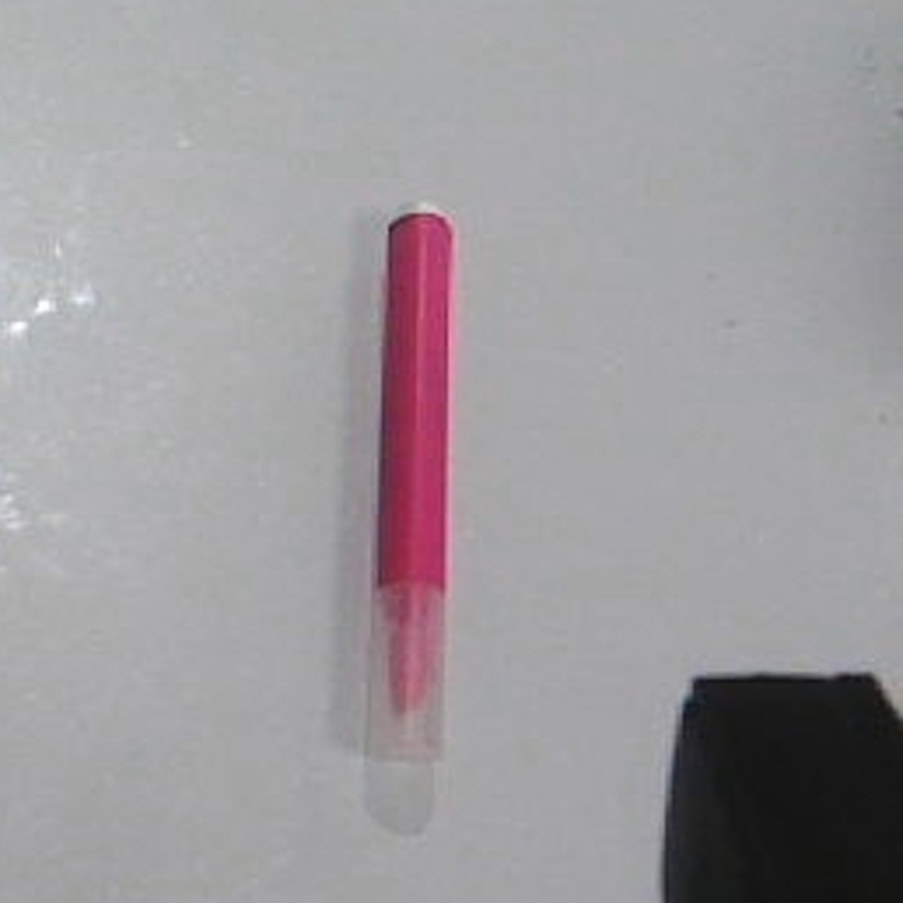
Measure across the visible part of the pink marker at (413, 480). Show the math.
True size ≈ 12.6 cm
Opposite edges: (404, 758), (423, 209)
Size in pixels = √((423 − 404)² + (758 − 209)²) = 549 px
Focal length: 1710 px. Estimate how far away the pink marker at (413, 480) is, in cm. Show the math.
Depth = focal length × true size ÷ size in pixels = 1710 × 12.6 ÷ 549 = 39.2 cm
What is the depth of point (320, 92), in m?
0.429
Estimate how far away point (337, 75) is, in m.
0.433
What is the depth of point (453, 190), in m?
0.425
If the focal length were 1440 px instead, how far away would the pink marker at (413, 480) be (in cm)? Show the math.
Depth = focal length × true size ÷ size in pixels = 1440 × 12.6 ÷ 549 = 33.0 cm
